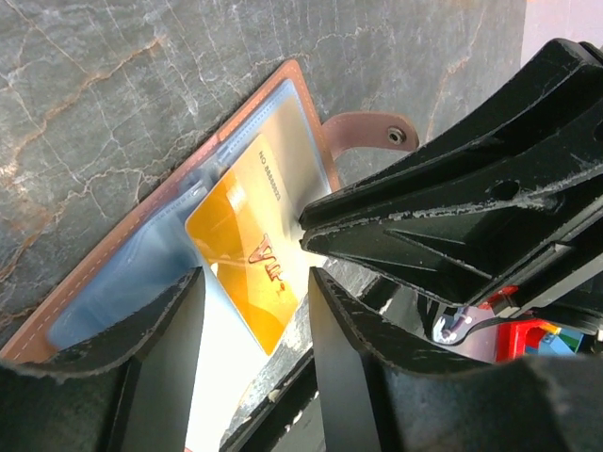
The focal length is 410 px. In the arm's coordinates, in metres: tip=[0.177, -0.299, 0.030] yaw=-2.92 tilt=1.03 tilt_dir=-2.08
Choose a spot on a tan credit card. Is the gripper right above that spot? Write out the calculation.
Tan credit card: pixel (241, 226)
Where the gripper would land: (225, 269)
Gap right in the image ≈ 0.009 m
Gap up in the image ≈ 0.016 m
Image right, in the arm's axes = (cos(yaw), sin(yaw)) = (cos(-2.92), sin(-2.92)) = (-0.976, -0.220)
Image up, in the arm's axes = (-sin(yaw), cos(yaw)) = (0.220, -0.976)
Move = gap right * image right + gap up * image up = 0.009 * (-0.976, -0.220) + 0.016 * (0.220, -0.976) = (-0.005, -0.018) m
Target = tip + move = (0.177, -0.299) + (-0.005, -0.018) = (0.172, -0.317) m
Length of the move = sqrt((-0.005)^2 + (-0.018)^2) = 0.019 m
Lined up (within 0.02 m)? 0.019 < 0.02, so yes
